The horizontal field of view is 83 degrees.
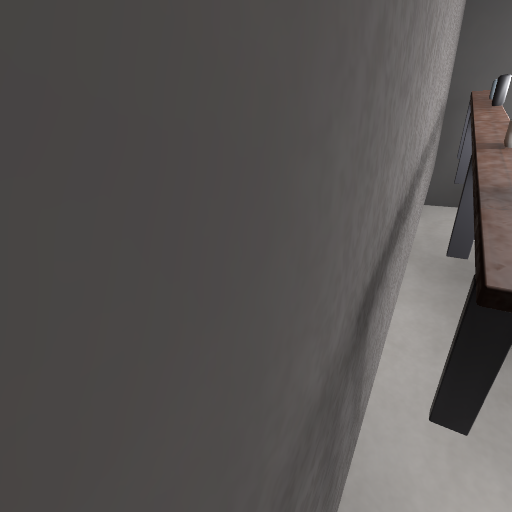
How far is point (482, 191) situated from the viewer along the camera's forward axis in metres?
0.860

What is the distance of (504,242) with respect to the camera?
62.9 centimetres

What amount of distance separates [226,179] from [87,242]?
8.2 centimetres

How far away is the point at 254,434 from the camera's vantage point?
0.256 metres

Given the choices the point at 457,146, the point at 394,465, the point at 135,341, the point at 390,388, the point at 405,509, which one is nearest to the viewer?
the point at 135,341

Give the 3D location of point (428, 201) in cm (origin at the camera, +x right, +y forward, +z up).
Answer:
(244.1, 405.3, 77.1)

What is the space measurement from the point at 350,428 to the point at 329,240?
2.606 ft

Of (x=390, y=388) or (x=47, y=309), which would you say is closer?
(x=47, y=309)

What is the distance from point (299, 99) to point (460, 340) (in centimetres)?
73.5

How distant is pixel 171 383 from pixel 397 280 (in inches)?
62.55

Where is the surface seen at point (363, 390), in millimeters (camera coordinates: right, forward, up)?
(382, 1017, -477)

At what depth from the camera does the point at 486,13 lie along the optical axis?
2.897 meters

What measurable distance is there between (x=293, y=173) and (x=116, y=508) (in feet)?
0.750

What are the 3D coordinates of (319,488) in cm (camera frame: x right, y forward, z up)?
(13.2, 59.7, -48.4)

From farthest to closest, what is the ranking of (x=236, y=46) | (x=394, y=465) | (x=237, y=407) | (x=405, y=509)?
(x=394, y=465)
(x=405, y=509)
(x=237, y=407)
(x=236, y=46)

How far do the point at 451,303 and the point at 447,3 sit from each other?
6.999ft

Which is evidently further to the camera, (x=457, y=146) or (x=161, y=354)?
(x=457, y=146)

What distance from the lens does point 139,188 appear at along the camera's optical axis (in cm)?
11.4

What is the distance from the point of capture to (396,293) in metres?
1.648

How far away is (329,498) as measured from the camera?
75.6 cm

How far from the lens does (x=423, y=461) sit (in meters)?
1.533

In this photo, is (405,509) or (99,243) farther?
(405,509)

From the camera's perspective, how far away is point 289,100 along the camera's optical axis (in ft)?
0.669
